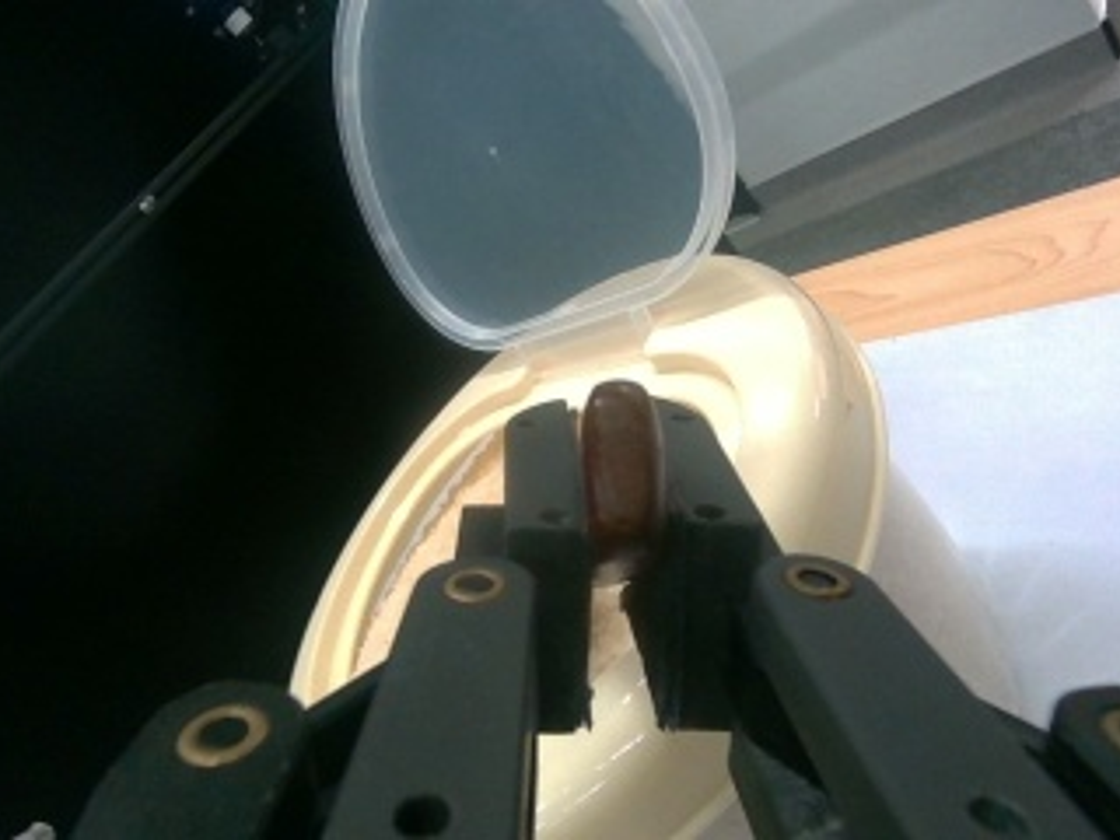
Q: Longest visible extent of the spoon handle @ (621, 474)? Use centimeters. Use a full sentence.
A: The estimate for the length of the spoon handle @ (621, 474) is 2.4 centimeters.
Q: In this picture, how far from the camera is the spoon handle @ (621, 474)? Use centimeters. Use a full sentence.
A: The depth of the spoon handle @ (621, 474) is 8.6 centimeters.
